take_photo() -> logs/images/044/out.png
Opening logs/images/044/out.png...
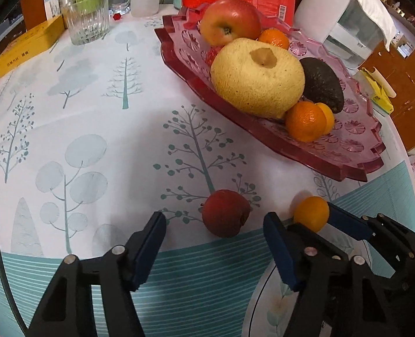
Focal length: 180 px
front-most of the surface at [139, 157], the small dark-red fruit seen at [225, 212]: The small dark-red fruit seen at [225, 212].
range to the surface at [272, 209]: 14.6 centimetres.
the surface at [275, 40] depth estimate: 14.7 centimetres.
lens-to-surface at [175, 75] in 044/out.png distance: 18.6 centimetres.
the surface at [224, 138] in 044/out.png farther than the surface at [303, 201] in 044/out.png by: 2.7 centimetres.
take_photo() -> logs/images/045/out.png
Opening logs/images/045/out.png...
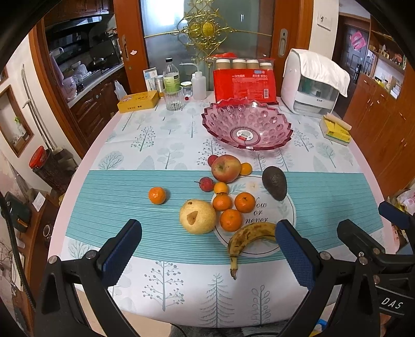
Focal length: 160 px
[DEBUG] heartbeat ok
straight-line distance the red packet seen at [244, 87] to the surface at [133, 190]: 54.2 centimetres.
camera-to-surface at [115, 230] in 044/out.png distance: 11.6 centimetres.
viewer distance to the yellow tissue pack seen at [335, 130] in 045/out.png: 46.1 centimetres.
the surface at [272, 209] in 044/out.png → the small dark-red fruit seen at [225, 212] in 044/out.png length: 5.9 centimetres.
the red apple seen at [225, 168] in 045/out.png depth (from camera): 34.4 centimetres.
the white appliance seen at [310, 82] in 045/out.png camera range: 46.3 centimetres.
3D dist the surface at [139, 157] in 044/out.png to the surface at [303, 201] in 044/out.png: 14.4 centimetres.
